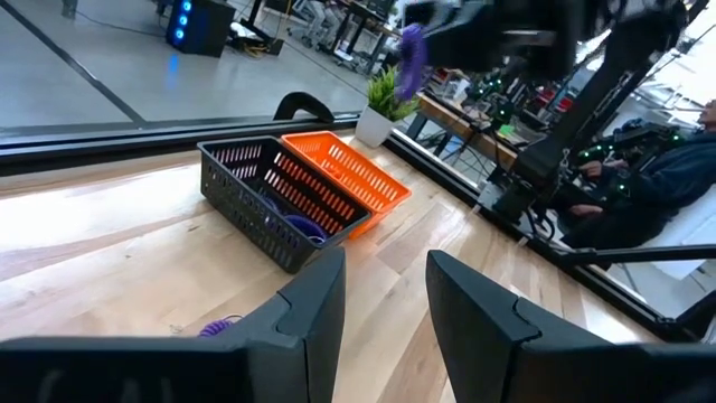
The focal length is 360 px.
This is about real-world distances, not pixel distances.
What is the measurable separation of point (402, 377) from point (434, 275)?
0.235 meters

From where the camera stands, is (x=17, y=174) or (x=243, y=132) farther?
(x=243, y=132)

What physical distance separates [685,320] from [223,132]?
82.5 cm

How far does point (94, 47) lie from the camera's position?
2.329m

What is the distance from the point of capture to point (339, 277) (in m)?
0.086

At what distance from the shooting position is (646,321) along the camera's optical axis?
26.18 inches

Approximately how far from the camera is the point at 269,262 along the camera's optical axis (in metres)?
0.333

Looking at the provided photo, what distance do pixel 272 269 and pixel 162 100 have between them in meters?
2.285

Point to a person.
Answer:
[671, 168]

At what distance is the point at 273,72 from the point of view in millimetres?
3740

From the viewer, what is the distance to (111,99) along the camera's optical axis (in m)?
1.958

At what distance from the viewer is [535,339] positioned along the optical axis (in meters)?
0.059

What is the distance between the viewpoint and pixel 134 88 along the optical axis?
2143 mm

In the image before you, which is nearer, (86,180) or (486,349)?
(486,349)

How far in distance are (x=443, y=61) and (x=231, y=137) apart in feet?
0.943

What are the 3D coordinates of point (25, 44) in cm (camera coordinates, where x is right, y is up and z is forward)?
(-186.8, 89.5, 199.9)

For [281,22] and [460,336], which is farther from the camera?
[281,22]

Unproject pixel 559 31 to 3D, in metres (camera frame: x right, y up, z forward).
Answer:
(0.151, 0.131, 0.272)
